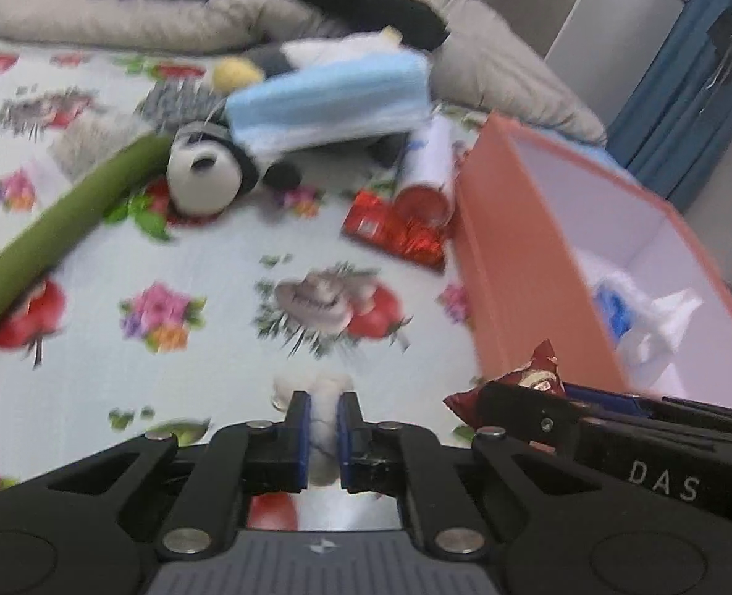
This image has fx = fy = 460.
Question: Estimate the distance from the camera to the spot at pixel (178, 260). (Unit: centimeters) Number only.
Answer: 31.8

Question: Camera distance of the spot at pixel (659, 94) (centimeters)? Number only.
Answer: 196.0

Question: Tell me the distance between the spot at pixel (659, 94) and the spot at pixel (479, 270). (Unit: centimeters) Number only.
Answer: 242.6

Question: Compare the spot at pixel (479, 270) with the spot at pixel (716, 195): which one is closer to the camera?
Answer: spot at pixel (479, 270)

Question: the depth at the spot at pixel (120, 13) (centimeters)? Number only.
Answer: 49.3

Question: Would you say the spot at pixel (107, 179) or the spot at pixel (551, 115) is farther from the camera?
Answer: spot at pixel (551, 115)

